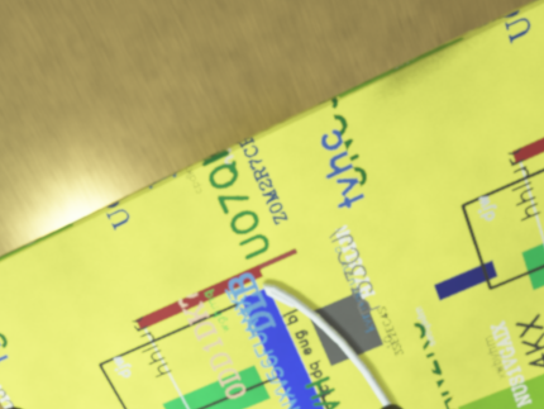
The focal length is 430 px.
Q: the depth at pixel (429, 220)?
1: 132 mm
2: 76 mm
3: 44 mm
4: 228 mm
A: 4
Q: Find the depth of pixel (239, 275).
1: 29 mm
2: 217 mm
3: 56 mm
4: 111 mm
A: 2
Q: Could you check if pixel (175, 61) is closer to the camera than 300 mm?
1: No
2: Yes
A: 1
Q: How far back from the lens is pixel (192, 366)?
1: 220 mm
2: 104 mm
A: 1
Q: Is it the case that pixel (531, 236) is closer to the camera than pixel (166, 131)?
1: No
2: Yes
A: 2
Q: What's the distance from my viewpoint to pixel (34, 298)?
1: 202 mm
2: 668 mm
3: 301 mm
4: 449 mm
A: 1
Q: I want to know how far pixel (166, 131) is from pixel (192, 366).
1: 1279 mm
2: 687 mm
A: 2
